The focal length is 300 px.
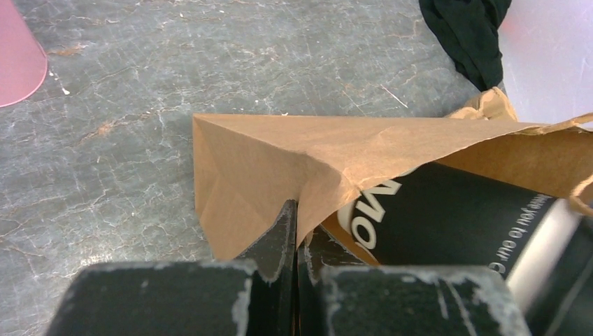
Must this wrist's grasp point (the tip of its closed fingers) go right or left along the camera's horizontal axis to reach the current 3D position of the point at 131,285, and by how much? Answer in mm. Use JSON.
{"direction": "left", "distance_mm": 16}

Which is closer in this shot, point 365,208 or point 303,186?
point 303,186

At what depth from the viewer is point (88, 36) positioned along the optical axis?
36.1cm

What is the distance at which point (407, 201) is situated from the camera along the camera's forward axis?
0.500ft

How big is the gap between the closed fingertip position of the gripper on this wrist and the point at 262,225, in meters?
0.045

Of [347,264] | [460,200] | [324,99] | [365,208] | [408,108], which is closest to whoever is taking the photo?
[347,264]

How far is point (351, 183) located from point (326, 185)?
13 mm

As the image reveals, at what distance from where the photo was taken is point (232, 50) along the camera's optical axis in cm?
43.9

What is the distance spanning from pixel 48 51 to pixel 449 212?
0.436m

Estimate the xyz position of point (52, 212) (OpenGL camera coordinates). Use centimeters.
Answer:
(-25.8, -4.5, -31.1)

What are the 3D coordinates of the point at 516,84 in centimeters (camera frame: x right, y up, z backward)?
(53.3, 20.9, -74.2)

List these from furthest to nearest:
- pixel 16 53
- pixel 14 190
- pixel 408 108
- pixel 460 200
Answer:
pixel 408 108 > pixel 14 190 > pixel 16 53 > pixel 460 200

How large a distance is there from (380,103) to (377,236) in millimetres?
421

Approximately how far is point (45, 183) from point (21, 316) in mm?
128

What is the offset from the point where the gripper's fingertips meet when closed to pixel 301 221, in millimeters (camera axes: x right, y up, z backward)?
(2, -1, 37)

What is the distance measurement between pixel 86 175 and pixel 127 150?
0.049 meters

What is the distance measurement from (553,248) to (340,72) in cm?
45.2

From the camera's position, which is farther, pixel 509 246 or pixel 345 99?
pixel 345 99

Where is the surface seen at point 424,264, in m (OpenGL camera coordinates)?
(0.057, -0.044, -0.139)

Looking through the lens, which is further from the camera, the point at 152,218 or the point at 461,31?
the point at 461,31

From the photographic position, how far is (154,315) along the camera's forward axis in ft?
0.099

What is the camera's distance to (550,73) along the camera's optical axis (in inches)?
26.80

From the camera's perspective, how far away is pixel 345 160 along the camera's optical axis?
0.377 feet

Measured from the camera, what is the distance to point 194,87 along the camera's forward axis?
40.3 centimetres

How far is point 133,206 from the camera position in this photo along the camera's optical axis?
34.3cm

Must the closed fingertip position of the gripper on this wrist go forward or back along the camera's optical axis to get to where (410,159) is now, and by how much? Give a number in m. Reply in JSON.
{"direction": "back", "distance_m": 0.036}

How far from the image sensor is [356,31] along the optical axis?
55.5cm
